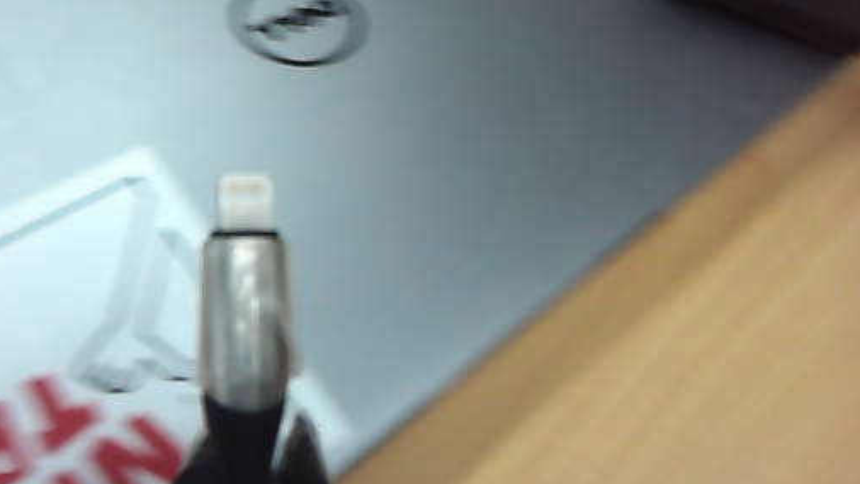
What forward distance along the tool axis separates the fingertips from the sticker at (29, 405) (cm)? 4.7cm
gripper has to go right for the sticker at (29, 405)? no
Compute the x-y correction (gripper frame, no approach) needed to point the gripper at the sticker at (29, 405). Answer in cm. 5.3cm left / 4.6cm down
